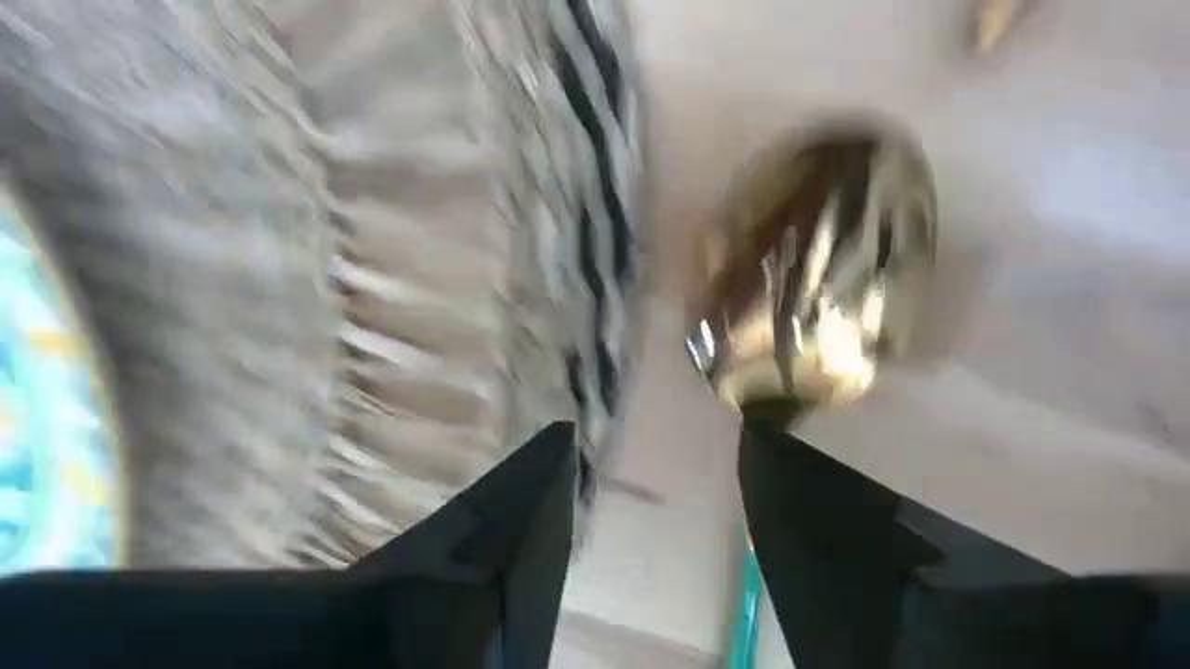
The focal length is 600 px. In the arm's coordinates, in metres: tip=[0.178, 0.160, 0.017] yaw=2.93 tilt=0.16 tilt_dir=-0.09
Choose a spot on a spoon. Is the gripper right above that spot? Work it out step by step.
Spoon: at (817, 300)
Where the gripper would land: (664, 382)
Error right in the picture ≈ 0.028 m
Error up in the picture ≈ 0.023 m
Picture right, in the arm's axes = (cos(yaw), sin(yaw)) = (cos(2.93), sin(2.93)) = (-0.978, 0.210)
Picture up, in the arm's axes = (-sin(yaw), cos(yaw)) = (-0.210, -0.978)
Move = error right · picture right + error up · picture up = 0.028 · (-0.978, 0.210) + 0.023 · (-0.210, -0.978) = (-0.032, -0.017) m
New position = tip + move = (0.178, 0.160) + (-0.032, -0.017) = (0.146, 0.143) m
Distance to move = √((-0.032)² + (-0.017)²) = 0.036 m
Lined up (within 0.02 m)? 0.036 ≥ 0.02, so no
